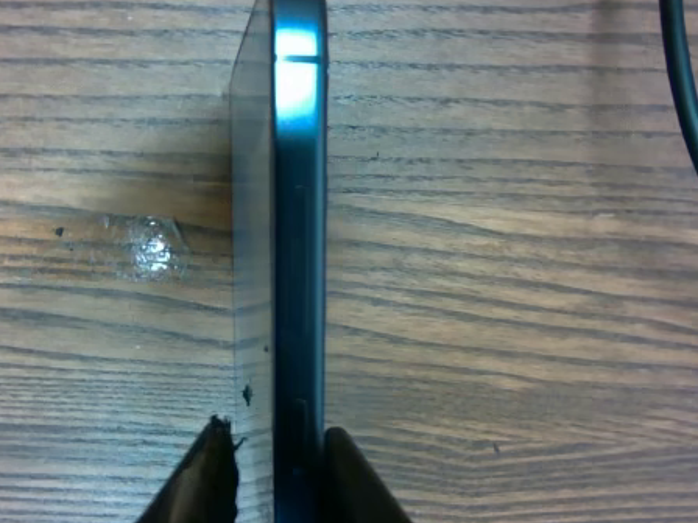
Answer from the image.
What distance lies between the phone and the tips of the gripper? (in cm) Answer: 7.1
